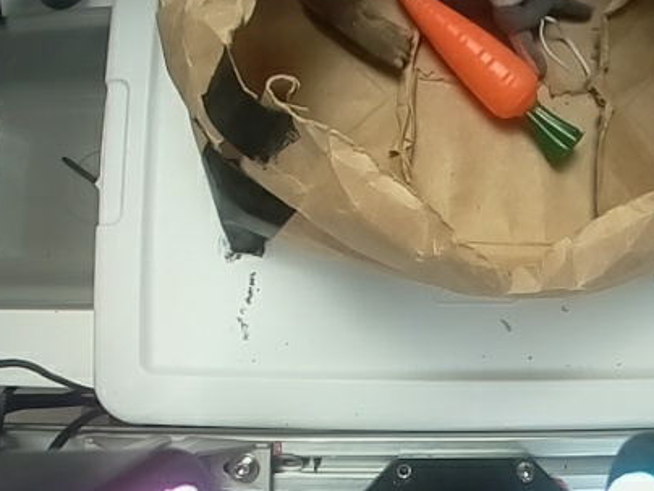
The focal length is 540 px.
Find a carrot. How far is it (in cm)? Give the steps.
Position in the image: (470, 54)
Endpoints: (466, 85), (505, 46)
Size in the image = √((505 − 466)² + (85 − 46)²) = 55 px
True size ≈ 2.7 cm
Depth = focal length × true size / size in the image = 540 × 2.7 / 55 = 26.5 cm
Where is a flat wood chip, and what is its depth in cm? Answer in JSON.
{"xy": [355, 25], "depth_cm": 27.1}
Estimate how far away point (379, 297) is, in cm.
28.2
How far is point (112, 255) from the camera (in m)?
0.287
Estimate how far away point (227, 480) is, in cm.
27.7
